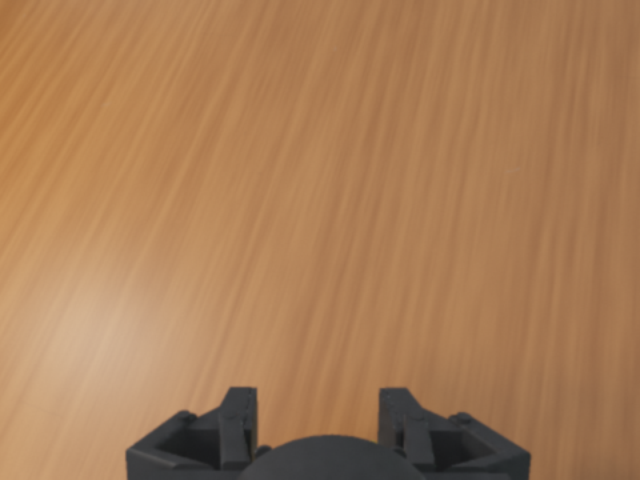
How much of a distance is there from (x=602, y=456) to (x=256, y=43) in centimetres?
34.9

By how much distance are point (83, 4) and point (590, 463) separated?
511 millimetres

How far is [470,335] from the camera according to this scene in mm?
258

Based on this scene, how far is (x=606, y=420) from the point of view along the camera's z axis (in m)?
0.237

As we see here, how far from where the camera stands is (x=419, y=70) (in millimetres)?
335

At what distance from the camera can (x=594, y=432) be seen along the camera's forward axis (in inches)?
9.25

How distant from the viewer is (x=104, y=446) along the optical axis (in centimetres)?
25.1

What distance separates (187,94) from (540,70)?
0.839ft

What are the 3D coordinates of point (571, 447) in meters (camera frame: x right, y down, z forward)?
(0.122, 0.101, 0.233)

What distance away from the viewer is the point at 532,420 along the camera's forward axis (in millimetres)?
239

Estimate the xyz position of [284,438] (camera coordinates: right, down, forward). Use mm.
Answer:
(-20, 107, 245)

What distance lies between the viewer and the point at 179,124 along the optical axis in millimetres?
338

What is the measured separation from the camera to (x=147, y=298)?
0.933ft

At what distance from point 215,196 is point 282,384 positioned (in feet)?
0.441

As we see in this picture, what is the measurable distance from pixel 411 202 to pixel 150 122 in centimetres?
20.7

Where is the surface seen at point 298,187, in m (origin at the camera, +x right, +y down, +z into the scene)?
(-0.015, -0.036, 0.306)

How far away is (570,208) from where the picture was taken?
282 mm
